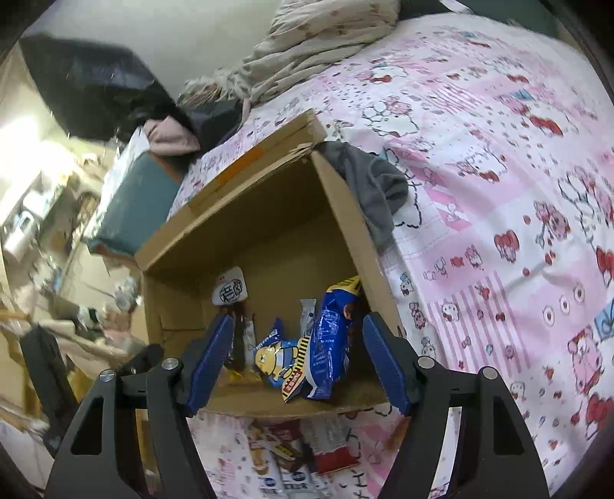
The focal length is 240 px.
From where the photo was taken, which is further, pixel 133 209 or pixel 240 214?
pixel 133 209

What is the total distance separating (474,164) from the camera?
0.206 metres

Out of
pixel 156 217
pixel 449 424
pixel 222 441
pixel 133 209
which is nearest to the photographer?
pixel 449 424

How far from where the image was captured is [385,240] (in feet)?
0.779

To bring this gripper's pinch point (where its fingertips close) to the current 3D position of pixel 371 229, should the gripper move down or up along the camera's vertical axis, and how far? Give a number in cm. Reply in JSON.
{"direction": "up", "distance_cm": 6.4}

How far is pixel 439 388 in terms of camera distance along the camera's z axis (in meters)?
0.057

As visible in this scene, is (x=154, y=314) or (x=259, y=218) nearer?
(x=259, y=218)

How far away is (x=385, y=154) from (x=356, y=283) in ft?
0.726

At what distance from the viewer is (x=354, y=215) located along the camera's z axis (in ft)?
0.598

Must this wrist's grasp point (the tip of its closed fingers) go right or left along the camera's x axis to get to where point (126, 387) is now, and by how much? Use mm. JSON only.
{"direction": "left", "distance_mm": 65}

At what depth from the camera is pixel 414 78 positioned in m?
0.329

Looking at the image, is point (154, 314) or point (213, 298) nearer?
point (154, 314)

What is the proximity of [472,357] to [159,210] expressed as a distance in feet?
2.707

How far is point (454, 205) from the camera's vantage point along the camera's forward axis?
0.210 m

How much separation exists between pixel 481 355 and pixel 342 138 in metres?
0.355

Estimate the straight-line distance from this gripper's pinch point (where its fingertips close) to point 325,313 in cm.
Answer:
3.9

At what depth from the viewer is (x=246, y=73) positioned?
2.608 feet

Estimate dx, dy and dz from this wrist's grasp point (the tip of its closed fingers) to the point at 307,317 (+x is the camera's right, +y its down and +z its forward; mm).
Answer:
(9, 27, 111)

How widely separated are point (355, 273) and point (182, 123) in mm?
1007

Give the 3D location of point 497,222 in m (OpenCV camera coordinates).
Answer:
(0.199, -0.033, 0.171)

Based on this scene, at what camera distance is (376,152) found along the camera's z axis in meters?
0.303

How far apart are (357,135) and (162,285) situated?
1.222ft

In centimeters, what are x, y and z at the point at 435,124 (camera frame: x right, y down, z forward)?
(20.0, -19.0, 26.2)

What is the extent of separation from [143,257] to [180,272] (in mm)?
64

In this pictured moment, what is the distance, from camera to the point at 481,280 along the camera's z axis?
0.172 metres

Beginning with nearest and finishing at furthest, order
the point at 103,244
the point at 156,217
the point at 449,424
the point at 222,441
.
the point at 449,424 < the point at 222,441 < the point at 103,244 < the point at 156,217

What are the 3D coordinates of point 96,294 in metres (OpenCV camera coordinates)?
(-2.093, 0.408, 1.772)
